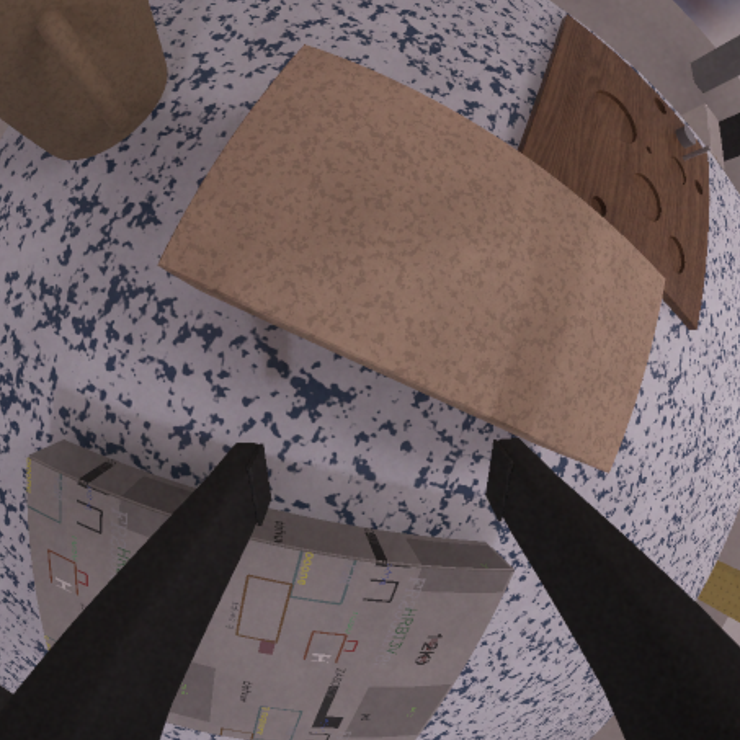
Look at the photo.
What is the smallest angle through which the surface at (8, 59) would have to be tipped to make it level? 90°
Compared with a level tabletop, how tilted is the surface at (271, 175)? 0°
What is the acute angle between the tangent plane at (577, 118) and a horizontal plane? 0°
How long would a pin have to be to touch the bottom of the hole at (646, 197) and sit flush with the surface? 4 millimeters
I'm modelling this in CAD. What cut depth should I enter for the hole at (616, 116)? 4 millimeters
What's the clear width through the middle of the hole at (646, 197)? 39 millimeters
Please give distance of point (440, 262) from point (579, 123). 192 millimeters
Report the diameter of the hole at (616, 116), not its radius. 49 millimeters
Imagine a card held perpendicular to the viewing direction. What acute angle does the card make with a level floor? 12°
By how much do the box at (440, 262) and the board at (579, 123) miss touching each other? 38 millimeters
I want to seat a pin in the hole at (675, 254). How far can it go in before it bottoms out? 4 millimeters
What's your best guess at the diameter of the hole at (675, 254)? 30 millimeters
